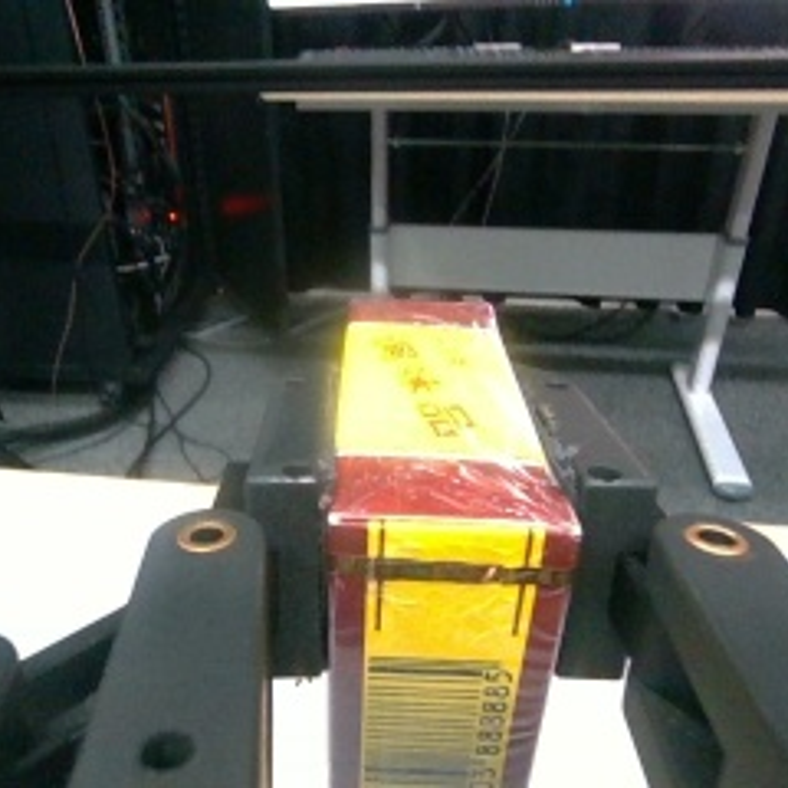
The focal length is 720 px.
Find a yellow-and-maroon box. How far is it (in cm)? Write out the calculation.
Location: (451, 517)
Edge pixels: (329, 545), (576, 545)
Apparent size = 576 - 329 = 247 px
Physical size ≈ 2.3 cm
Distance = focal length * physical size / apparent size = 720 * 2.3 / 247 = 6.7 cm
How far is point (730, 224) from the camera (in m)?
1.439
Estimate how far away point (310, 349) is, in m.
1.993
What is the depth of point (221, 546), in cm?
6.4
